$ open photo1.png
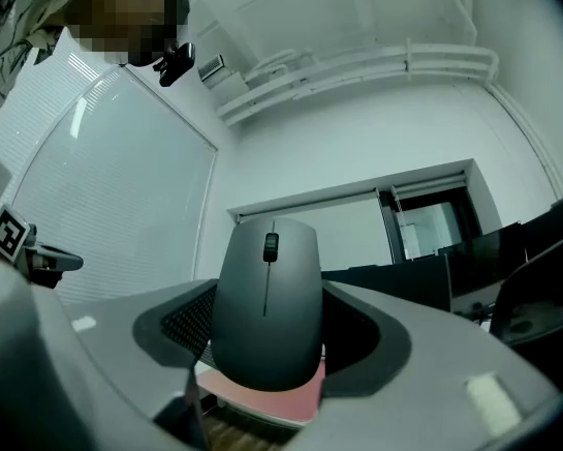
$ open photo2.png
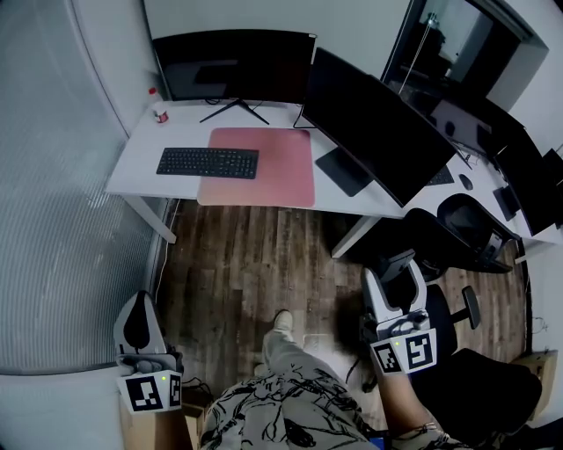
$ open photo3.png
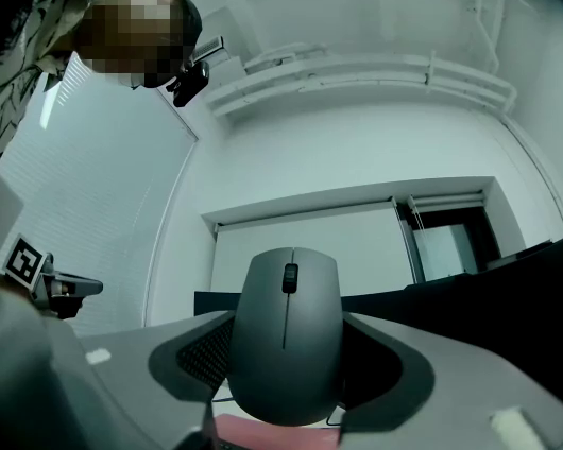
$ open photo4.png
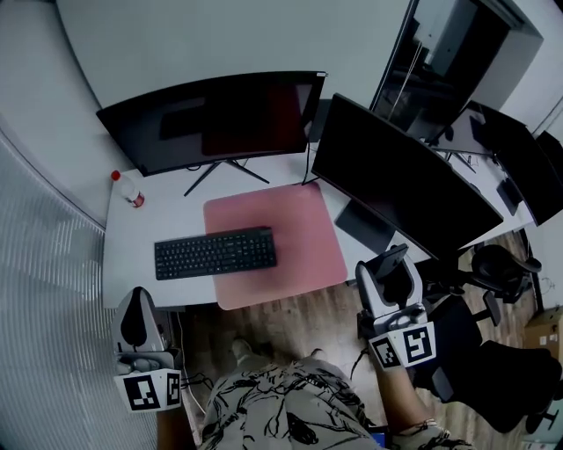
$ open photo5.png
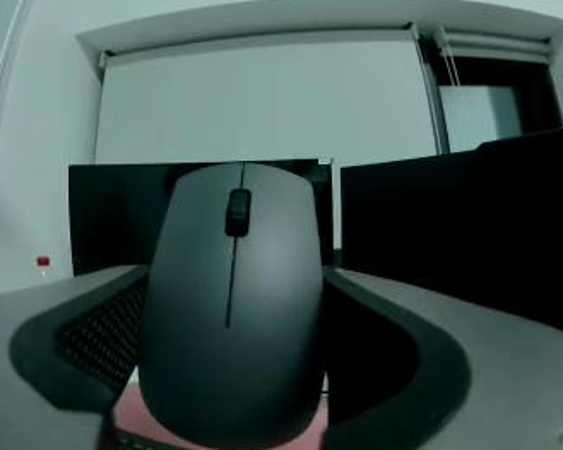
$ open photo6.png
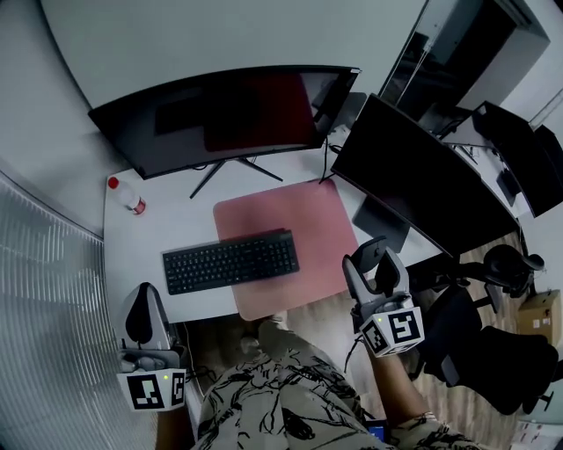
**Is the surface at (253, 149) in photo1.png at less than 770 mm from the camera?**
no

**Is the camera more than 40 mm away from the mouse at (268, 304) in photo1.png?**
yes

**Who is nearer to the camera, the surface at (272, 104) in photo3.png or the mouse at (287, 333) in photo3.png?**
The mouse at (287, 333) in photo3.png, I think.

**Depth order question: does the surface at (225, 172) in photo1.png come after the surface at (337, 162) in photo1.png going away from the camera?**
yes

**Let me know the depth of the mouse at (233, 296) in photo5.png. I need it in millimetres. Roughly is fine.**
The depth is 97 mm.

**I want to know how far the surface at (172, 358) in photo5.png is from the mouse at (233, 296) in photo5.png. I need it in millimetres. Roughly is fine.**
33 mm

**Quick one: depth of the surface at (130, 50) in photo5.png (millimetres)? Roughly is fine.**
About 771 mm from the camera.

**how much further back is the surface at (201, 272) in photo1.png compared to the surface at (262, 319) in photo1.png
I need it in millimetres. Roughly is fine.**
The surface at (201, 272) in photo1.png is farther by 1021 mm.

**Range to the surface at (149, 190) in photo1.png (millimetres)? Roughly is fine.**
About 792 mm from the camera.

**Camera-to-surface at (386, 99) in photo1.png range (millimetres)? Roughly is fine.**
Roughly 1098 mm.

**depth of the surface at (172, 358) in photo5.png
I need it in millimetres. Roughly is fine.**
I'd say 92 mm.

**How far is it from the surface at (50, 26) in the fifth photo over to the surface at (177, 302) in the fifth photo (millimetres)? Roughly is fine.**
Close to 1077 mm.

